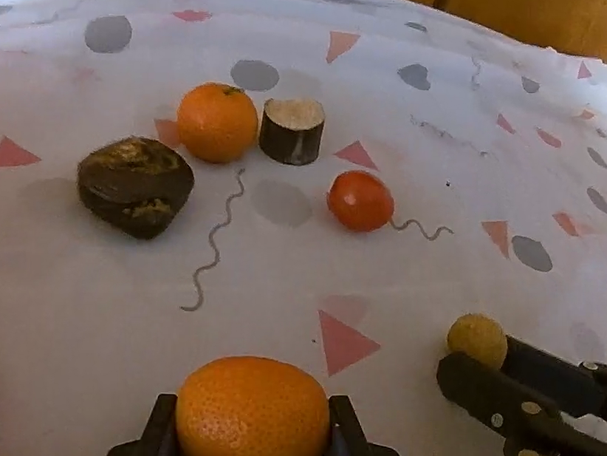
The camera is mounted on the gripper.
If a spotlight sweeping sideways lit the red tomato near (358,202) first and then the dark lumpy fruit near (134,188), which way was it moving, left or right?
Left
Which way does the dark lumpy fruit near (134,188) travel if it's shoved outward, away from the photo's middle, right or left?
Left
